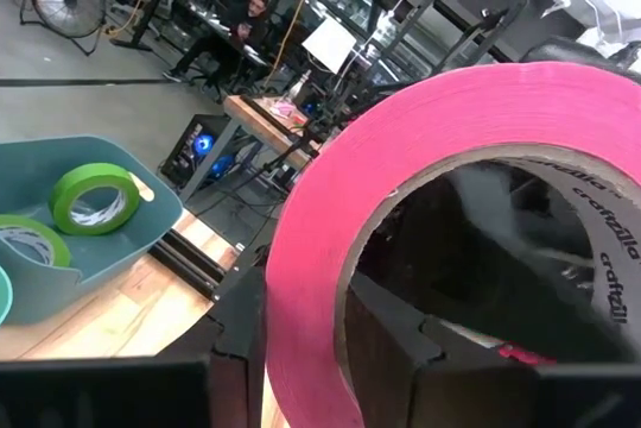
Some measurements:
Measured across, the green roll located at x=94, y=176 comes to 116 millimeters.
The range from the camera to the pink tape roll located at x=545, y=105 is 85 millimeters.
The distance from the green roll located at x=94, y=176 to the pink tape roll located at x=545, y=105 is 522 millimeters.
